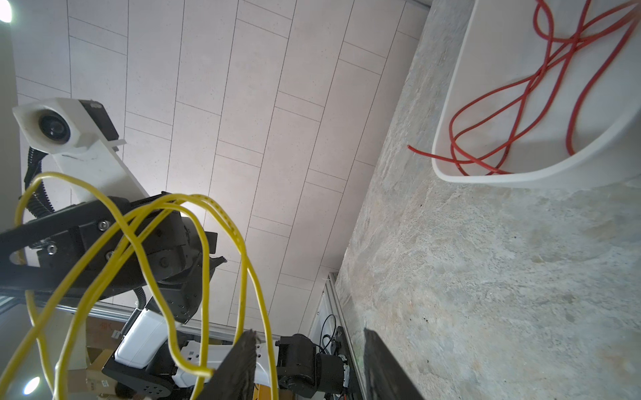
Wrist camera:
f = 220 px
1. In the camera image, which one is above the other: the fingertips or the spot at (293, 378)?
The fingertips appear above the spot at (293, 378) in the camera image.
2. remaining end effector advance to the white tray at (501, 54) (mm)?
Only counting the approach direction, the white tray at (501, 54) is forward of the fingertip plane by 241 mm.
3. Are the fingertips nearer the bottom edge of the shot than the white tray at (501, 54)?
Yes.
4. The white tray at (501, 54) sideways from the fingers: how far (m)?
For the fingers to line up with the white tray at (501, 54), the hand should shift 0.222 m right.
